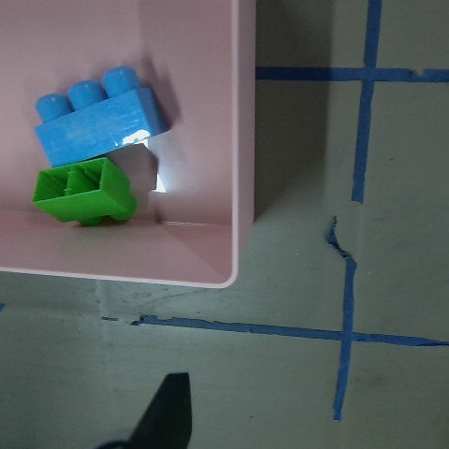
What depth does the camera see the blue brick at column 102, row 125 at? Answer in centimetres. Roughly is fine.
34 cm
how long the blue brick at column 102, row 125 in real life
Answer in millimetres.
99 mm
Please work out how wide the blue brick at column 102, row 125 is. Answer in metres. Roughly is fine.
0.06 m
